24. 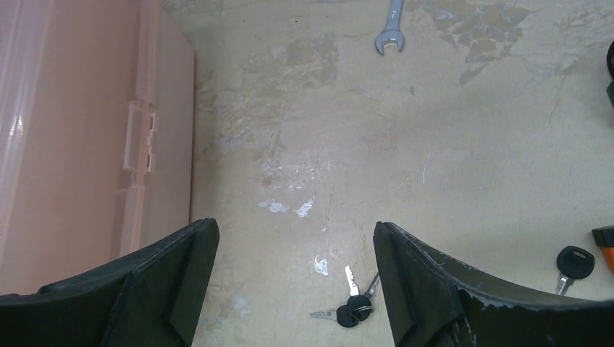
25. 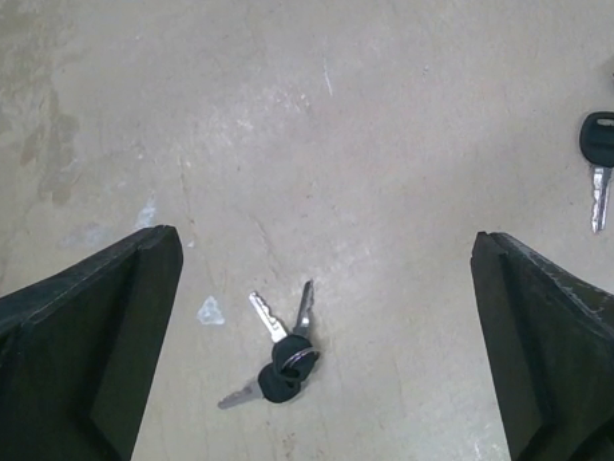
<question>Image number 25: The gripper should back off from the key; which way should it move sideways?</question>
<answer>left</answer>
